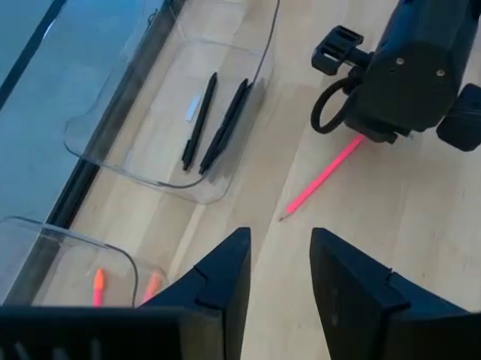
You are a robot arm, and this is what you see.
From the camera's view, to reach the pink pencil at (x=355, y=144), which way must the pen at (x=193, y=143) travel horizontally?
Right

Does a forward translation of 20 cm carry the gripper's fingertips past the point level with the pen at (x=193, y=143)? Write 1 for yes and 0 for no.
0

